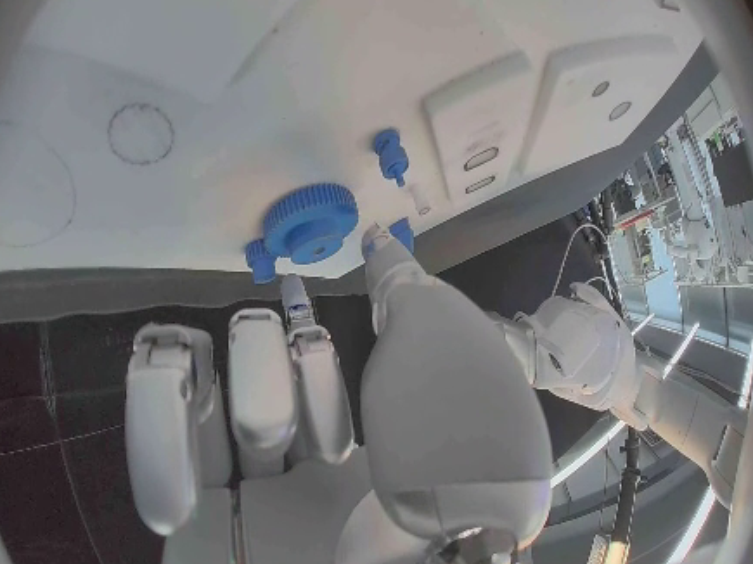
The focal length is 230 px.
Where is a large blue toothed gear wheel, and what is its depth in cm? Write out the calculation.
Position in the image: (308, 225)
Opposite edges: (264, 236), (356, 213)
Size in pixels = sqrt((356 - 264)**2 + (236 - 213)**2) = 95 px
Physical size ~ 5.7 cm
Depth = focal length * physical size / size in pixels = 230 * 5.7 / 95 = 13.8 cm
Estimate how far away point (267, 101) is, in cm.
6.6
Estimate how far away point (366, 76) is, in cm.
7.0
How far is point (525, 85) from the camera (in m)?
0.074
